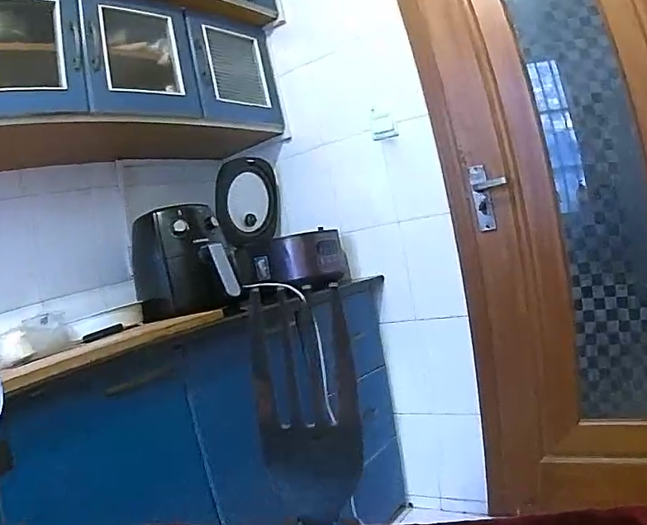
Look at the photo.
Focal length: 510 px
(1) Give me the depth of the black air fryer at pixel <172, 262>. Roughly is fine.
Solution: I'd say 119 centimeters.
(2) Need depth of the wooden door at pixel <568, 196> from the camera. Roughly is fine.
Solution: Close to 120 centimeters.
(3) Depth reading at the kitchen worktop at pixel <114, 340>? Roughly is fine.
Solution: About 83 centimeters.
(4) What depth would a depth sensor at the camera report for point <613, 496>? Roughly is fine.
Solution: It's 114 centimeters away.
